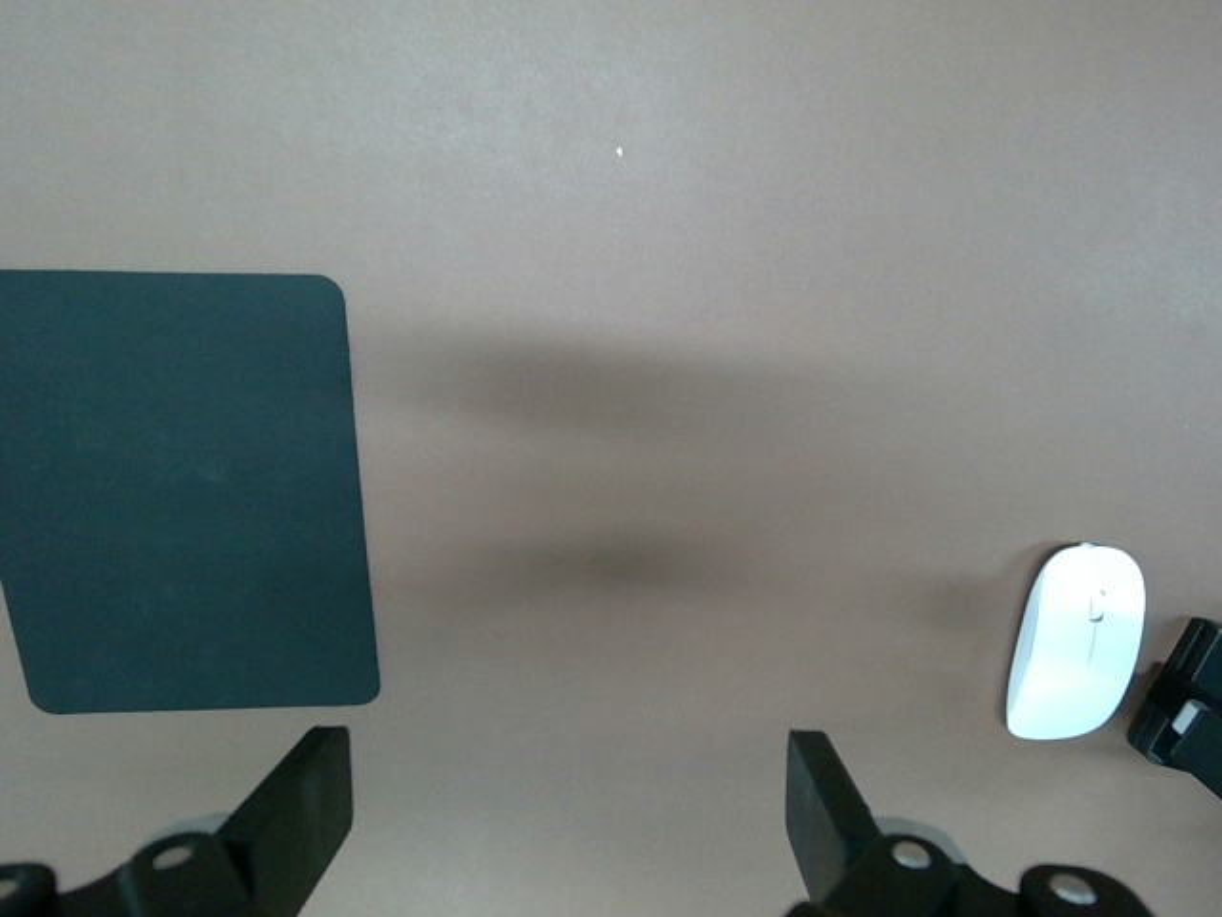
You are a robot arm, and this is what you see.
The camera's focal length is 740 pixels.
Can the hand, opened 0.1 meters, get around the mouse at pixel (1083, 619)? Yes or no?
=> yes
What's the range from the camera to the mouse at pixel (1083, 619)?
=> about 0.361 meters
